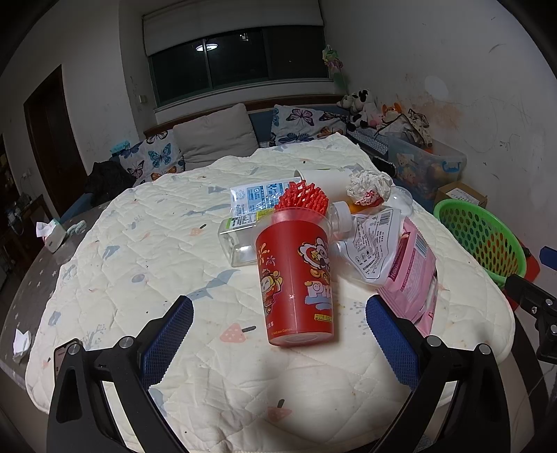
Find the red cup and give the pixel. Answer: (295, 275)
Give the depth of the surface at (194, 200) relative to the camera. Answer: 44.6 cm
